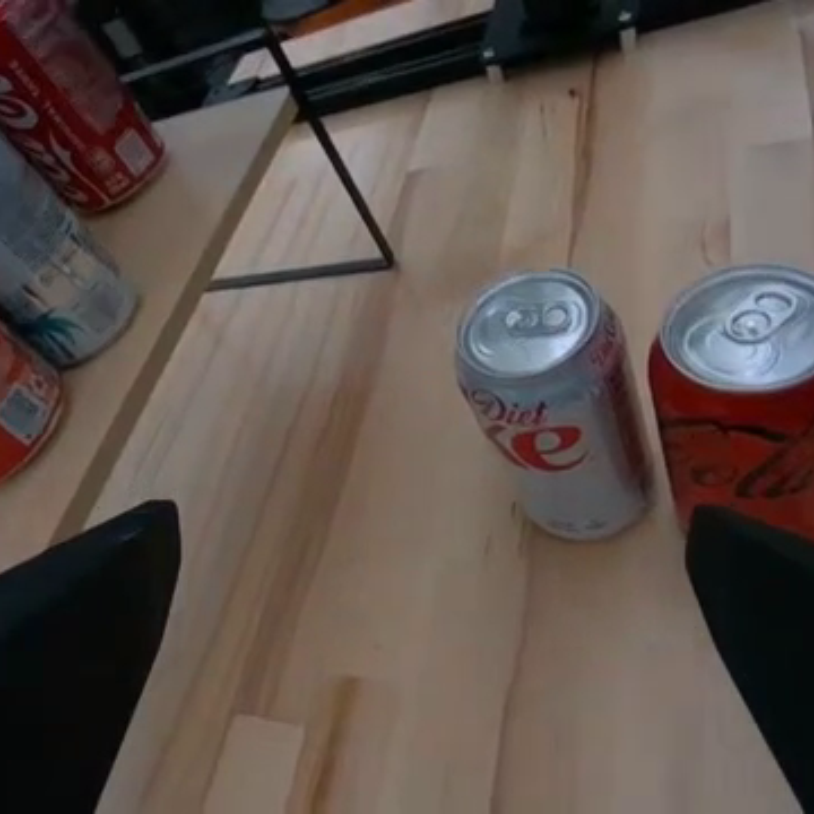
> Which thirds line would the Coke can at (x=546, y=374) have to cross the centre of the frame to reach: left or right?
Left
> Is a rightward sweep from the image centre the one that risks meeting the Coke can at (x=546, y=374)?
Yes
